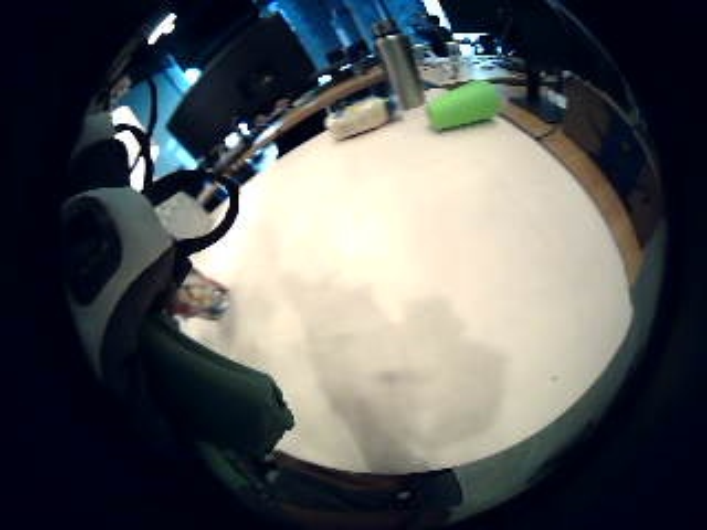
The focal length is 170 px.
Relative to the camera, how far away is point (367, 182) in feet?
0.94

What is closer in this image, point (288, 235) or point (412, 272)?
point (412, 272)

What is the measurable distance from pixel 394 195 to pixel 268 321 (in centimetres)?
28.6

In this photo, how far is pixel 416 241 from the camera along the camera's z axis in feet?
0.69

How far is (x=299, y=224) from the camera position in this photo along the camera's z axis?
1.015ft

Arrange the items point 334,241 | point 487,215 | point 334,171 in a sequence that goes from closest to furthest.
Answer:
point 487,215 < point 334,241 < point 334,171

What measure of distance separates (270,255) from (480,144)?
0.43 metres

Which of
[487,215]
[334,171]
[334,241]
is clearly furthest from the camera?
[334,171]

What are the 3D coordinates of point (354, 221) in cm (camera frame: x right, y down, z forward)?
(-0.4, -3.0, 26.0)

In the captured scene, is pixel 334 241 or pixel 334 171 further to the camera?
pixel 334 171

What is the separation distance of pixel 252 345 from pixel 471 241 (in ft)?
1.20

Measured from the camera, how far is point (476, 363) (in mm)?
129

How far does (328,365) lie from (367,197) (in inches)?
9.90

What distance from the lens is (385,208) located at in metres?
0.25

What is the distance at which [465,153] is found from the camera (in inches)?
9.15

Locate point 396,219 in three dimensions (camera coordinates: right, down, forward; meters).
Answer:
(0.055, -0.031, 0.234)

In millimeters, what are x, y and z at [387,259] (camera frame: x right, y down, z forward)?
(39, 23, 215)

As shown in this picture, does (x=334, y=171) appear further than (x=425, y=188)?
Yes

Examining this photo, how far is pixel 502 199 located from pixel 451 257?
4.41 inches

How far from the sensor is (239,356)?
23.2 centimetres

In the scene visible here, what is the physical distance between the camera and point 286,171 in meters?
0.46

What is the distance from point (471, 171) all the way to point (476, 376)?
270mm

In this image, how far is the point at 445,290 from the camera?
17.3 centimetres
